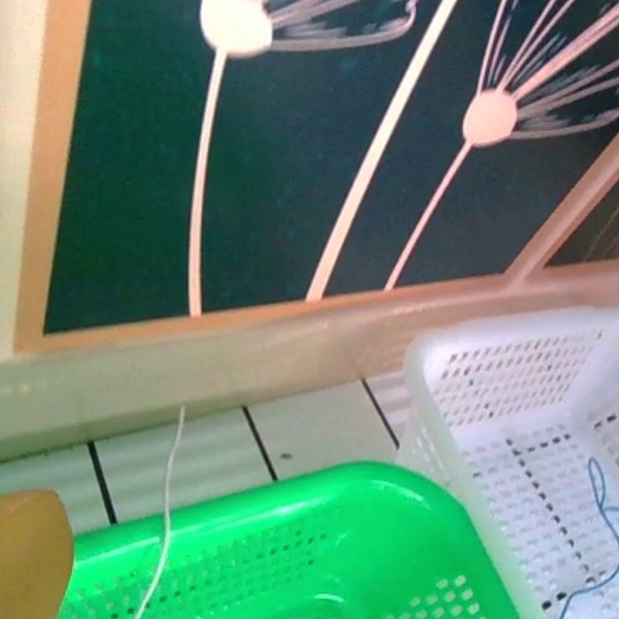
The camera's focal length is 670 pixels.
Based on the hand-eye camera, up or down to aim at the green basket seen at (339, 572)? down
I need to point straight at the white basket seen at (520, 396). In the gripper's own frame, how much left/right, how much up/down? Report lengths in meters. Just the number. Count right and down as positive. [0.102, 0.240]
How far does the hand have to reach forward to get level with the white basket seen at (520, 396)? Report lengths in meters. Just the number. 0.359
